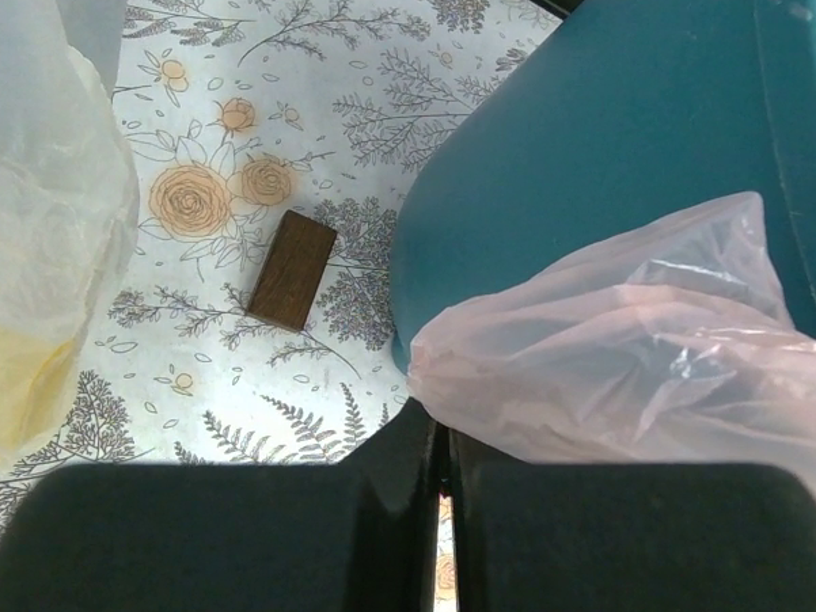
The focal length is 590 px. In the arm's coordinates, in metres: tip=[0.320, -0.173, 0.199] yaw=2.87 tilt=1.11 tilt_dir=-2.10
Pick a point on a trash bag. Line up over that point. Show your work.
Trash bag: at (630, 361)
Going straight down, the gripper lands at: (446, 374)
Error right in the image ≈ 0.005 m
Error up in the image ≈ -0.001 m
Image right, in the arm's axes = (cos(yaw), sin(yaw)) = (cos(2.87), sin(2.87)) = (-0.963, 0.268)
Image up, in the arm's axes = (-sin(yaw), cos(yaw)) = (-0.268, -0.963)
Move = error right × image right + error up × image up = 0.005 × (-0.963, 0.268) + (-0.001) × (-0.268, -0.963) = (-0.005, 0.002) m
Goal = tip + move = (0.320, -0.173) + (-0.005, 0.002) = (0.315, -0.171) m
Distance to move = √((-0.005)² + 0.002²) = 0.005 m
Lined up before the move (within 0.02 m)? 0.005 < 0.02, so yes
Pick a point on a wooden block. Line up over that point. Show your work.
Wooden block: at (298, 253)
Going straight down, the gripper lands at: (446, 374)
Error right in the image ≈ -0.001 m
Error up in the image ≈ 0.071 m
Image right, in the arm's axes = (cos(yaw), sin(yaw)) = (cos(2.87), sin(2.87)) = (-0.963, 0.268)
Image up, in the arm's axes = (-sin(yaw), cos(yaw)) = (-0.268, -0.963)
Move = error right × image right + error up × image up = -0.001 × (-0.963, 0.268) + 0.071 × (-0.268, -0.963) = (-0.018, -0.069) m
Goal = tip + move = (0.320, -0.173) + (-0.018, -0.069) = (0.302, -0.242) m
Distance to move = √((-0.018)² + (-0.069)²) = 0.071 m
Lined up before the move (within 0.02 m)? 0.071 ≥ 0.02, so no
